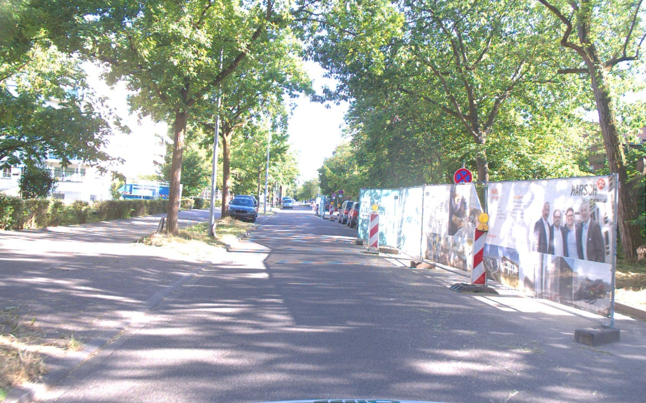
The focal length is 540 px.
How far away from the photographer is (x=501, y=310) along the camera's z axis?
8.23m

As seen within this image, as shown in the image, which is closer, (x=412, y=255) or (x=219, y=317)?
(x=219, y=317)

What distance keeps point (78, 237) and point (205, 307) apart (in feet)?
32.1

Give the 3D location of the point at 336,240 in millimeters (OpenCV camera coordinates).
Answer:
(310, 1559, 20789)

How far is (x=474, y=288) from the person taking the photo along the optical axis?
998 cm

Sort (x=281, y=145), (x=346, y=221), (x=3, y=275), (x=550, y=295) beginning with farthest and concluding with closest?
1. (x=281, y=145)
2. (x=346, y=221)
3. (x=3, y=275)
4. (x=550, y=295)

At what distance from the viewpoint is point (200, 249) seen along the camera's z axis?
1441cm

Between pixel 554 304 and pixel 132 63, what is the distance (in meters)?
10.8

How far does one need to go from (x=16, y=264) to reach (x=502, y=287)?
883 cm

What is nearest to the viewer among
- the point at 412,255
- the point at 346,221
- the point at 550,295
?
the point at 550,295

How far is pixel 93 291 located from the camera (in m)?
8.06

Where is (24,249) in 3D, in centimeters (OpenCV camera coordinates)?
(-672, 108, 1201)

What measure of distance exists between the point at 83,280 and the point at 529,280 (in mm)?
7152

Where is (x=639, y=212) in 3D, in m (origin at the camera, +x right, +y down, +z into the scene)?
(8.63, 0.38, 15.09)

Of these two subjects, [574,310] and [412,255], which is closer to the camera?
[574,310]

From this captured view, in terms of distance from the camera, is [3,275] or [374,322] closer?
[374,322]

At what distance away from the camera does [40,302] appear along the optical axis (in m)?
7.12

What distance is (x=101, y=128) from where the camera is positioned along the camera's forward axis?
78.5 feet

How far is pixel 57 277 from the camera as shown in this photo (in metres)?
8.84

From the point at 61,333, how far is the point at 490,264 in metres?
7.18

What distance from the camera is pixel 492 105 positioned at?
24.5 metres

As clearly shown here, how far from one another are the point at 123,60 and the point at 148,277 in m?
5.81

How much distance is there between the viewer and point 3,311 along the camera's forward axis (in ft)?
21.0
